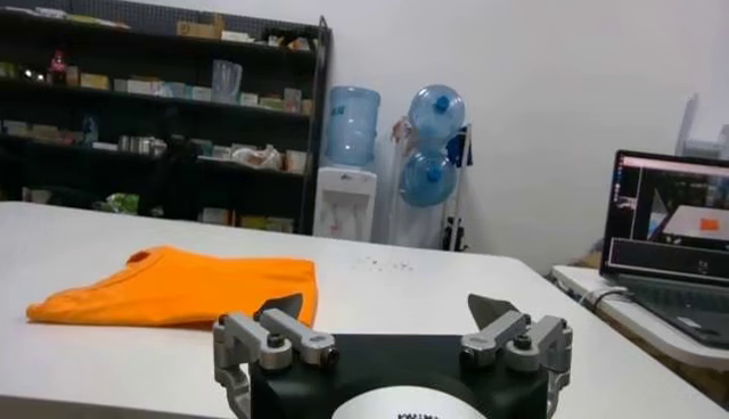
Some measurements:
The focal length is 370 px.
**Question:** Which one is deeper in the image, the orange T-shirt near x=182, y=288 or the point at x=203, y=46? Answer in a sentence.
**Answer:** Of the point at x=203, y=46 and the orange T-shirt near x=182, y=288, the one with the larger depth is the point at x=203, y=46.

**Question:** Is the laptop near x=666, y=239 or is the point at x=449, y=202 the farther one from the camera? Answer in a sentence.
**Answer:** In terms of distance to the camera, between the laptop near x=666, y=239 and the point at x=449, y=202 the larger belongs to the point at x=449, y=202.

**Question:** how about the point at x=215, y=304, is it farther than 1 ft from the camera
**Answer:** yes

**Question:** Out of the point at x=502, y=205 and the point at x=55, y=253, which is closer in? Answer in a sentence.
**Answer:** Between the point at x=502, y=205 and the point at x=55, y=253, the one more in the foreground is the point at x=55, y=253.

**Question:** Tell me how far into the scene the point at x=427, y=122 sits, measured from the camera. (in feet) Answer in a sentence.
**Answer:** The estimated depth of the point at x=427, y=122 from the camera is 6 ft.

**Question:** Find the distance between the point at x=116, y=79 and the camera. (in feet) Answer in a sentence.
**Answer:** Measured from the camera, the point at x=116, y=79 is 7 ft away.

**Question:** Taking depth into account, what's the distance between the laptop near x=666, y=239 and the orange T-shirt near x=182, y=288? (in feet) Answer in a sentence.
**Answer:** The Euclidean distance from the laptop near x=666, y=239 to the orange T-shirt near x=182, y=288 measures 3 ft.

